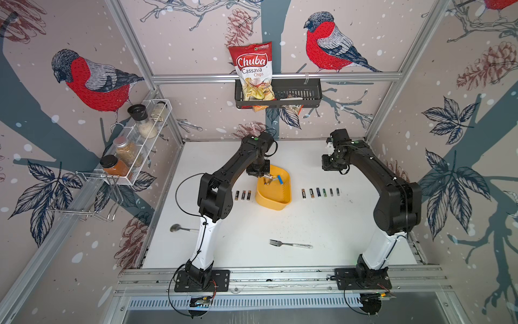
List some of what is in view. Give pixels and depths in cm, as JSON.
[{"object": "red cassava chips bag", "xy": [256, 76], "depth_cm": 86.0}]
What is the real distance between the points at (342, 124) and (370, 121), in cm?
16.3
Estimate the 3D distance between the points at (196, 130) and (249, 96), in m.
0.511
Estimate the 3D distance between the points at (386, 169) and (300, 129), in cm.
72.9
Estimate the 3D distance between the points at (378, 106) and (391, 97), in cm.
9.7
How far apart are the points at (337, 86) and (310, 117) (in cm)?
22.8
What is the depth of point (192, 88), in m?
1.022
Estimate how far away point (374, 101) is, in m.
1.114
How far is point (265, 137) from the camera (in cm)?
78.3
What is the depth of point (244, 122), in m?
1.202
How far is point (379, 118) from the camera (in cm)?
112.5
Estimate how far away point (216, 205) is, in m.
0.569
